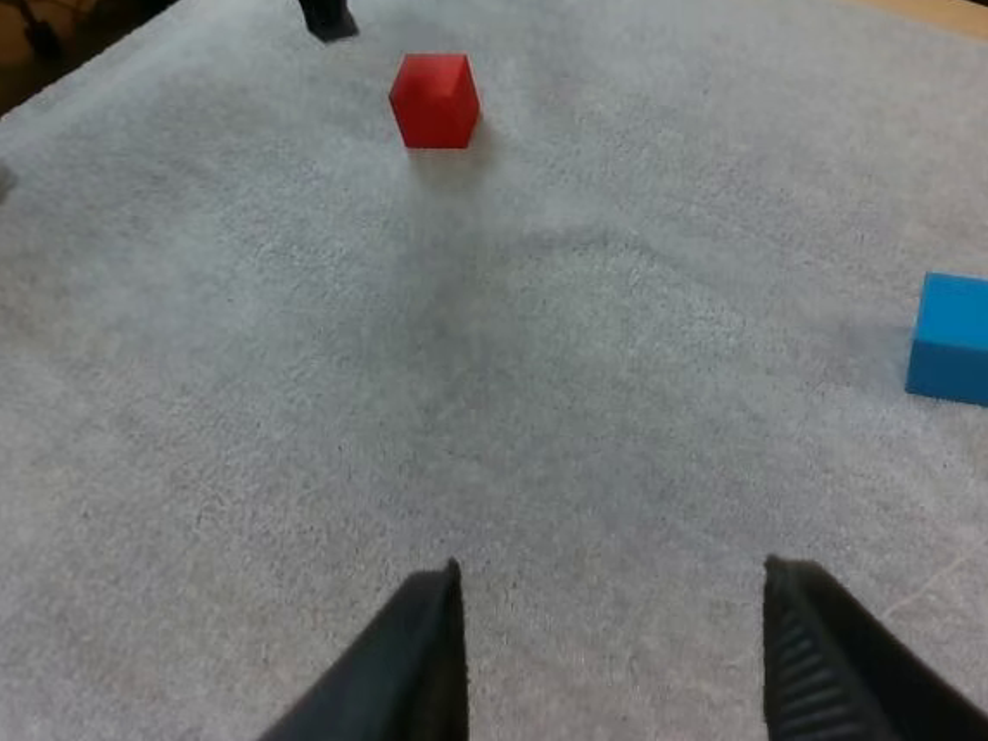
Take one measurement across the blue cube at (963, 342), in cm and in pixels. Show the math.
Physical size ~ 5.4 cm
Edges: (954, 399), (974, 279)
Apparent size = sqrt((974 - 954)**2 + (399 - 279)**2) = 122 px
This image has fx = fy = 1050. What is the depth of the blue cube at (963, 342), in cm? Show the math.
Depth = focal length * physical size / apparent size = 1050 * 5.4 / 122 = 46.5 cm
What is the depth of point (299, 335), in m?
0.56
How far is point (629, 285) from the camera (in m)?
0.54
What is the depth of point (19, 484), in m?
0.52
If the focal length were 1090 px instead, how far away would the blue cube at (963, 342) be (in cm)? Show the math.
Depth = focal length * physical size / apparent size = 1090 * 5.4 / 122 = 48.2 cm
